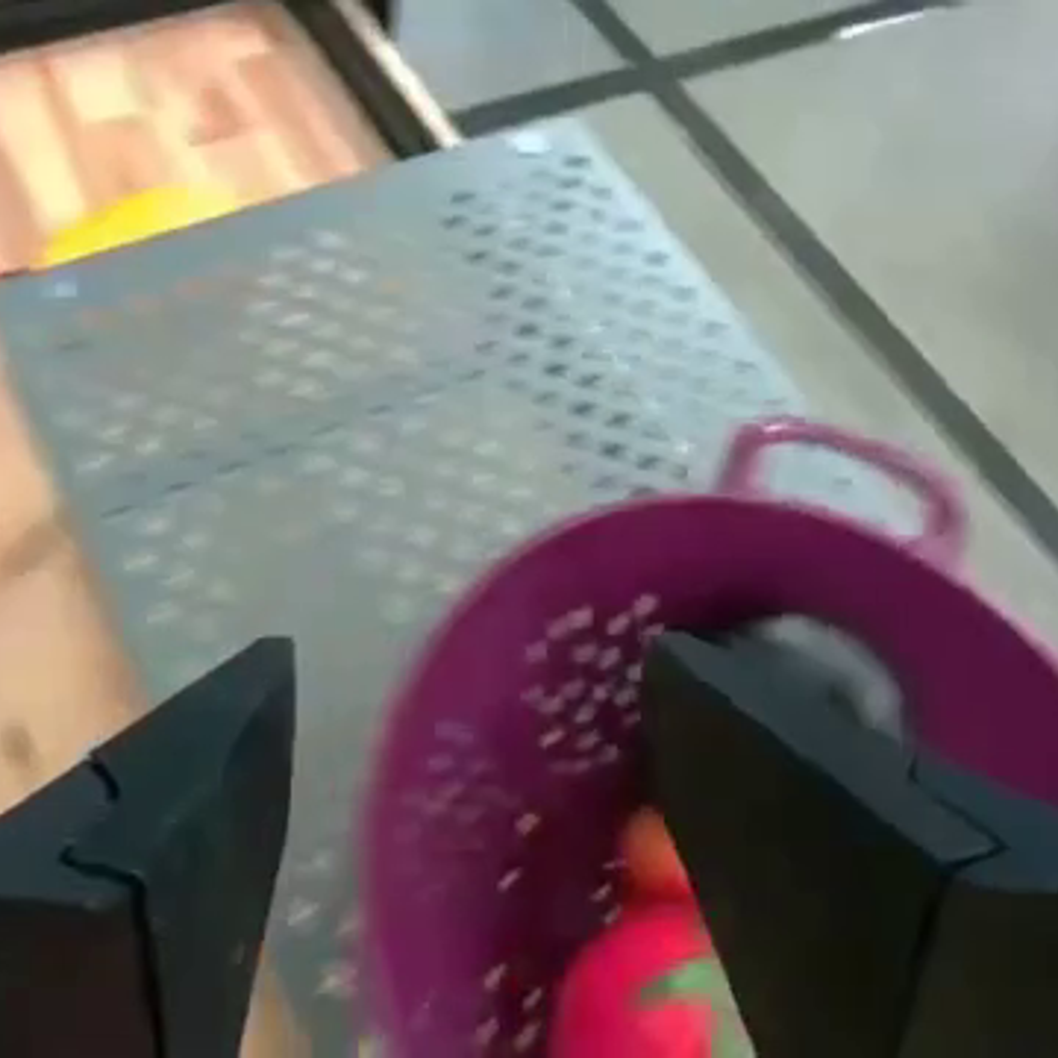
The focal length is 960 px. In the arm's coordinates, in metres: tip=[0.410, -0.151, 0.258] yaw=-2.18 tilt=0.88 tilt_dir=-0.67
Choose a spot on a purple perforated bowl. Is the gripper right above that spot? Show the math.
Purple perforated bowl: pixel (501, 797)
Where the gripper would land: (425, 835)
Offset right in the picture ~ 0.020 m
Offset up in the picture ~ 0.014 m
Picture right, in the arm's axes = (cos(yaw), sin(yaw)) = (cos(-2.18), sin(-2.18)) = (-0.572, -0.820)
Picture up, in the arm's axes = (-sin(yaw), cos(yaw)) = (0.820, -0.572)
Move = offset right * picture right + offset up * picture up = 0.020 * (-0.572, -0.820) + 0.014 * (0.820, -0.572) = (0.000, -0.024) m
Target = tip + move = (0.410, -0.151) + (0.000, -0.024) = (0.410, -0.175) m
Length of the move = sqrt(0.000**2 + (-0.024)**2) = 0.024 m
Lined up (within 0.02 m)? 0.024 >= 0.02, so no
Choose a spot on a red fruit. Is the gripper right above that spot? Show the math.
Red fruit: pixel (645, 1003)
Where the gripper would land: (425, 835)
Offset right in the picture ~ 0.037 m
Offset up in the picture ~ -0.029 m
Picture right, in the arm's axes = (cos(yaw), sin(yaw)) = (cos(-2.18), sin(-2.18)) = (-0.572, -0.820)
Picture up, in the arm's axes = (-sin(yaw), cos(yaw)) = (0.820, -0.572)
Move = offset right * picture right + offset up * picture up = 0.037 * (-0.572, -0.820) + (-0.029) * (0.820, -0.572) = (-0.045, -0.014) m
Target = tip + move = (0.410, -0.151) + (-0.045, -0.014) = (0.365, -0.165) m
Length of the move = sqrt((-0.045)**2 + (-0.014)**2) = 0.047 m
Lined up (within 0.02 m)? 0.047 >= 0.02, so no
